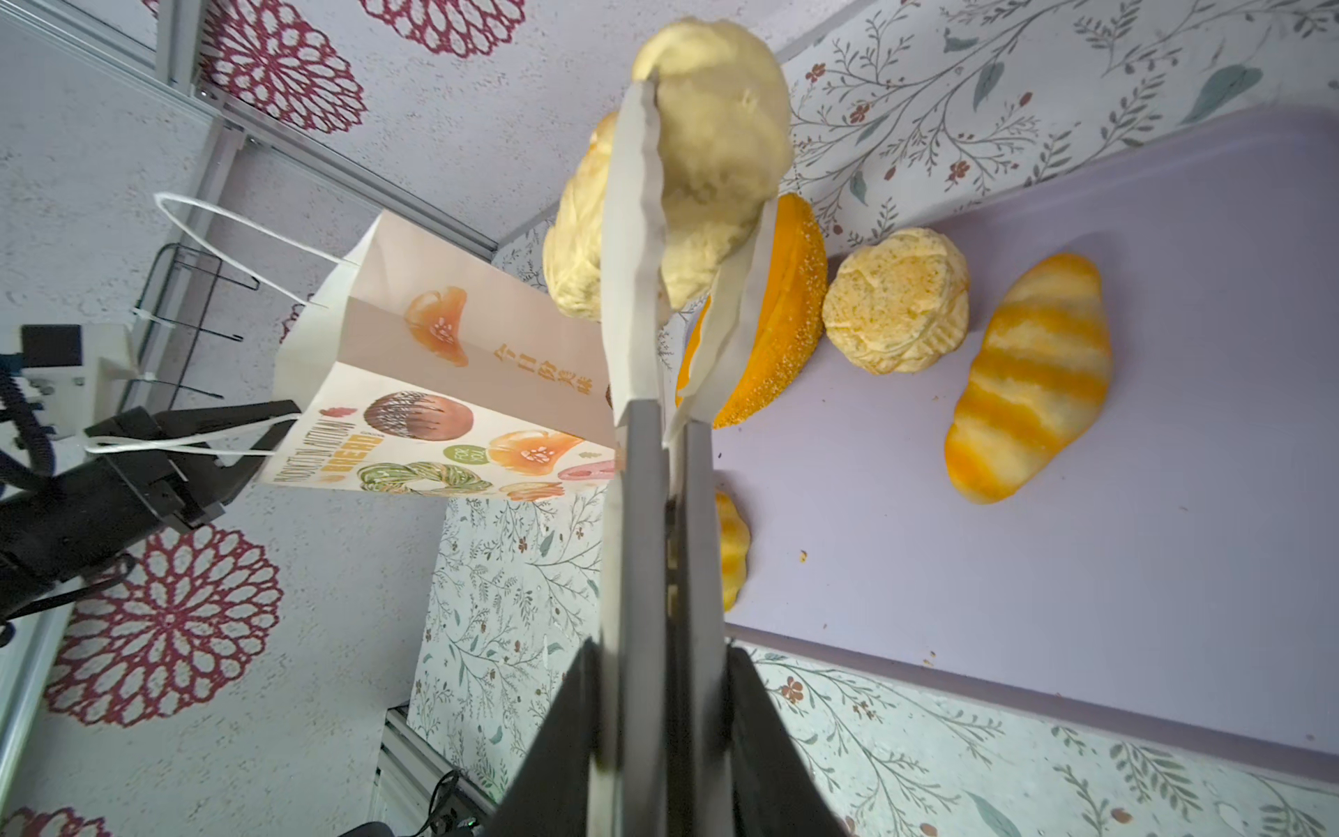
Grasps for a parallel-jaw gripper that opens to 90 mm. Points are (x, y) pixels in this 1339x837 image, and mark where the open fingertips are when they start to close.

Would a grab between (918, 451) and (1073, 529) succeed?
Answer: No

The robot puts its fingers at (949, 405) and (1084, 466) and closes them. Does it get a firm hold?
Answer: Yes

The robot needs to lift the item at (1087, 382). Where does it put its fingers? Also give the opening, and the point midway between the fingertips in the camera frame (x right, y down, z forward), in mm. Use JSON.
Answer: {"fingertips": [[956, 391], [1114, 430]], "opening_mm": 72, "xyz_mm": [199, 1, 256]}

